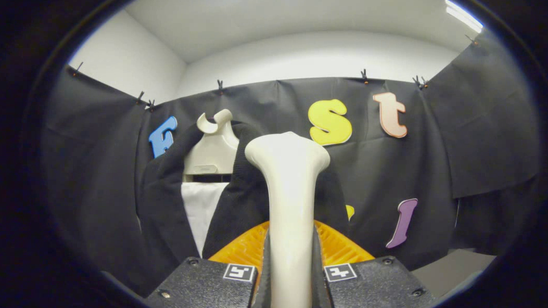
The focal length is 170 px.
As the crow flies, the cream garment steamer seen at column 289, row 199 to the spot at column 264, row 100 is 31 in.
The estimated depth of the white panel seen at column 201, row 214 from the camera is 9 in.
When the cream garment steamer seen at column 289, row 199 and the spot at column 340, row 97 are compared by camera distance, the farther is the spot at column 340, row 97.
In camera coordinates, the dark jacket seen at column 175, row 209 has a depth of 9 in.
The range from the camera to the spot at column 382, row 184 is 23 in.
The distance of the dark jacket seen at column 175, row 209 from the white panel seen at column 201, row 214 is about 2 in.
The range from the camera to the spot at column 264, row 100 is 32 in.
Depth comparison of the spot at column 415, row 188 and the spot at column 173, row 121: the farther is the spot at column 173, row 121.
